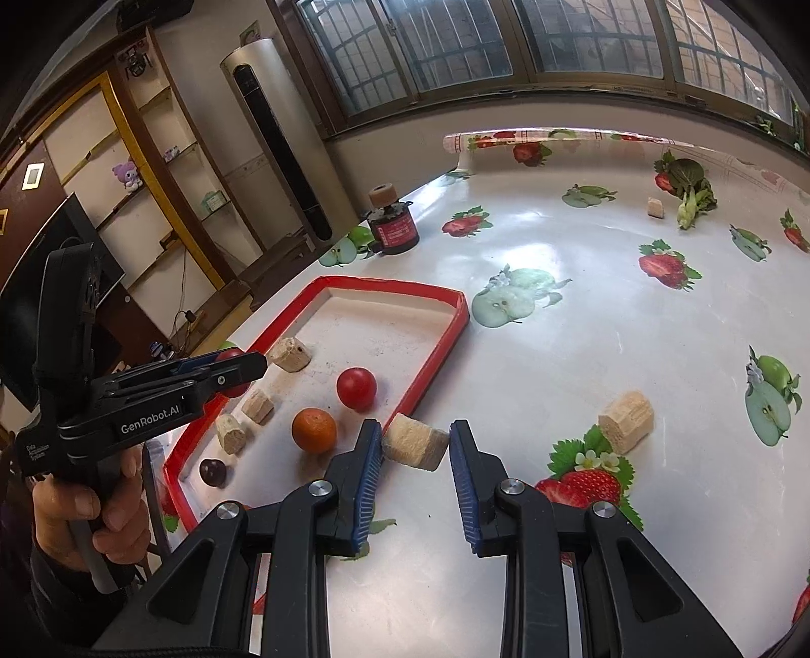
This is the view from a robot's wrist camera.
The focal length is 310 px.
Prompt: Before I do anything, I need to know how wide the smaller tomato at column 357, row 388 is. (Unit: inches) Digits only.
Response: 1.3

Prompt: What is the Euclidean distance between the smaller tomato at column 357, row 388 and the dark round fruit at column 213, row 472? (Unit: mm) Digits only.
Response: 161

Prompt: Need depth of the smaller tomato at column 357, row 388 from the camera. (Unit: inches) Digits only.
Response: 9.1

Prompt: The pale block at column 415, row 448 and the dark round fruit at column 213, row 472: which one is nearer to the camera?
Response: pale block

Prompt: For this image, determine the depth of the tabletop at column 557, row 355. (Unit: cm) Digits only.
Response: 22.2

